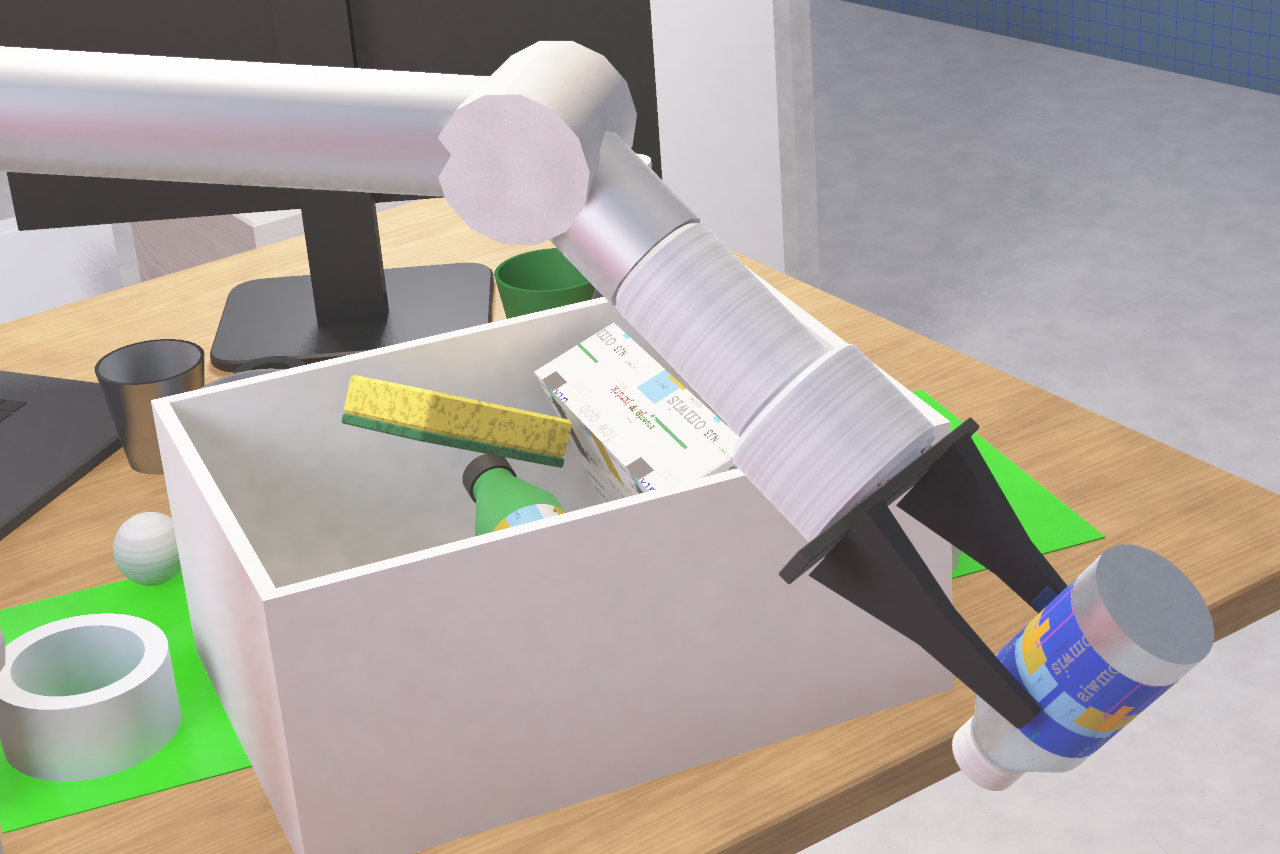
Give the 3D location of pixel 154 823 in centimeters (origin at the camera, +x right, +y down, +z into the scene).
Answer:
(-26.4, 21.5, 124.2)

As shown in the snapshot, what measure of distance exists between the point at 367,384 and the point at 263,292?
2.075ft

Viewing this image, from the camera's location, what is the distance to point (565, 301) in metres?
1.679

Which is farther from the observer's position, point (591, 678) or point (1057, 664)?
point (591, 678)

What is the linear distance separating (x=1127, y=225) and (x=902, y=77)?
1.041 meters

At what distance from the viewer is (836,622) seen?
1.252m

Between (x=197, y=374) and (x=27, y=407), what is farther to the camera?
(x=27, y=407)

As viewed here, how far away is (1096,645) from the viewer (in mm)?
828

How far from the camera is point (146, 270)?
3.360 metres

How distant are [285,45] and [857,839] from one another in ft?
4.409

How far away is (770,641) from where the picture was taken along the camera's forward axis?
4.064 feet

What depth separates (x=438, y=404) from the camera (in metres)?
1.250

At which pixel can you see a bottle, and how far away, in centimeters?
(1090, 666), 83.3 centimeters

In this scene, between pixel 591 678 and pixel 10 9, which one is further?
pixel 10 9

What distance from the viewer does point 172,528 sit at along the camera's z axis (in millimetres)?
1461

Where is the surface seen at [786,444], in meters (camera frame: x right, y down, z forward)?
(0.056, 0.007, 0.869)

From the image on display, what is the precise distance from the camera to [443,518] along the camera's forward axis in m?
1.422

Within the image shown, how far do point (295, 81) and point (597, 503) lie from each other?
0.602m
